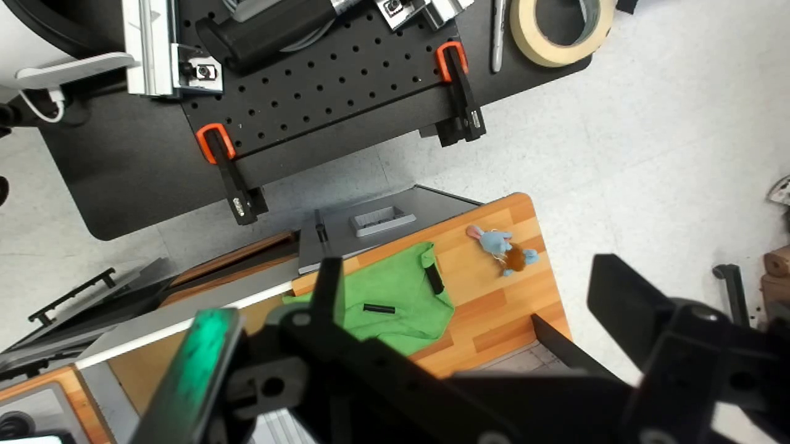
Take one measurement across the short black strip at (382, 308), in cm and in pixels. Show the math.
Real size: about 4.8 cm
Opposite edges: (363, 307), (395, 310)
Size in the image = sqrt((395 - 363)^2 + (310 - 307)^2) = 32 px
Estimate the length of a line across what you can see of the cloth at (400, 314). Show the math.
Real size: about 14.8 cm
Opposite edges: (377, 262), (416, 350)
Size in the image = sqrt((416 - 377)^2 + (350 - 262)^2) = 96 px
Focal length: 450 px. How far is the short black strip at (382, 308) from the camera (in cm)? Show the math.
Distance from the camera = focal length * real size / size in the image = 450 * 4.8 / 32 = 67.5 cm
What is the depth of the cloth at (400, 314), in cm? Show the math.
Distance from the camera = focal length * real size / size in the image = 450 * 14.8 / 96 = 69.4 cm
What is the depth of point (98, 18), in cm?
44.5
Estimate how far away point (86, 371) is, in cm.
67.6
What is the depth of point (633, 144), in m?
1.34
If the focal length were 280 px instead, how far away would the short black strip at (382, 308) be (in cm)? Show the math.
Distance from the camera = focal length * real size / size in the image = 280 * 4.8 / 32 = 42.0 cm
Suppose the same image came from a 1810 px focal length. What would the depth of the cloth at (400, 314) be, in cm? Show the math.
Distance from the camera = focal length * real size / size in the image = 1810 * 14.8 / 96 = 279.0 cm
